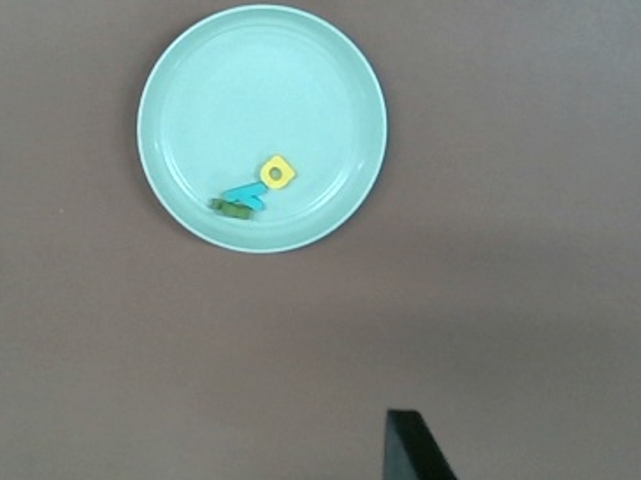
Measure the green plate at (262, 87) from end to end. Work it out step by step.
Real size ~ 20.0 cm
Edge pixels: (136, 130), (387, 130)
Size in the image = 387 - 136 = 251 px
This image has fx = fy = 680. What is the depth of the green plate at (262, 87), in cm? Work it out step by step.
Depth = focal length * real size / size in the image = 680 * 20.0 / 251 = 54.2 cm
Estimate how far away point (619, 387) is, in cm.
61.2
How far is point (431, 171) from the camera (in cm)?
57.3
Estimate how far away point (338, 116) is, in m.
0.557
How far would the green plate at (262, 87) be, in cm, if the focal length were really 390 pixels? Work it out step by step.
Depth = focal length * real size / size in the image = 390 * 20.0 / 251 = 31.1 cm
